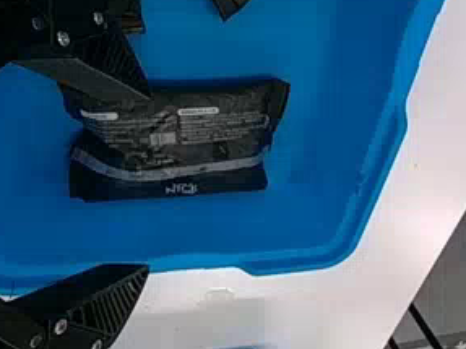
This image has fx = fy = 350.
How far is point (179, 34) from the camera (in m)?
0.21
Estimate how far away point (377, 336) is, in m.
0.51
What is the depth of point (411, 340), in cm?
232.7
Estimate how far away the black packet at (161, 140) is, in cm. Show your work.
Real span ≈ 12.6 cm
Edge pixels: (75, 144), (271, 137)
Span in the image = √((271 - 75)² + (144 - 137)²) = 196 px
Distance = focal length · real span / span in the image = 350 · 12.6 / 196 = 22.5 cm
